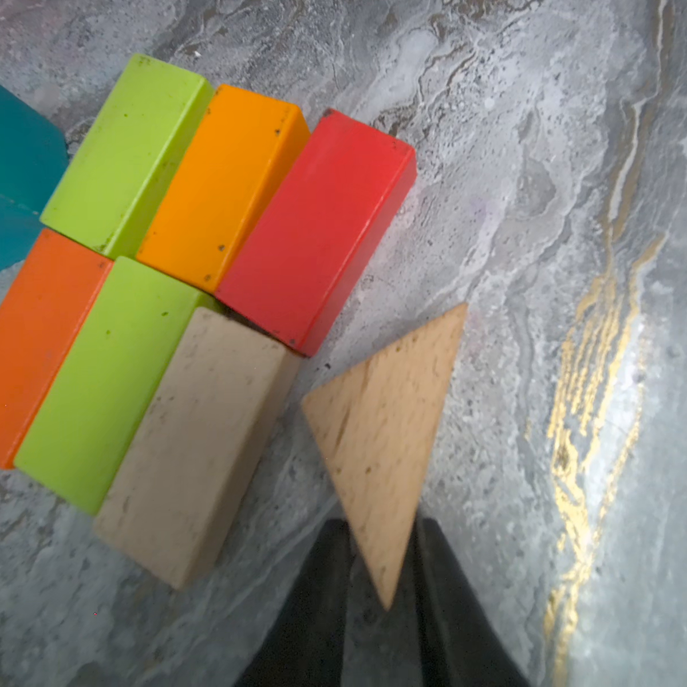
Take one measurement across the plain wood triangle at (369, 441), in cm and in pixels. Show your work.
Physical span ≈ 2.9 cm
Edges: (308, 425), (429, 457)
Span in pixels = √((429 − 308)² + (457 − 425)²) = 125 px
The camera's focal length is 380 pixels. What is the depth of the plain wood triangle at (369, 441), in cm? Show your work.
Distance = focal length × physical span ÷ span in pixels = 380 × 2.9 ÷ 125 = 8.8 cm
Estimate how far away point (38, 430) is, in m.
0.102
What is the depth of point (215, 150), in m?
0.110
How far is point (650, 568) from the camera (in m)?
0.088
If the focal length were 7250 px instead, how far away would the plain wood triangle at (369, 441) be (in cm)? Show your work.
Distance = focal length × physical span ÷ span in pixels = 7250 × 2.9 ÷ 125 = 168.2 cm
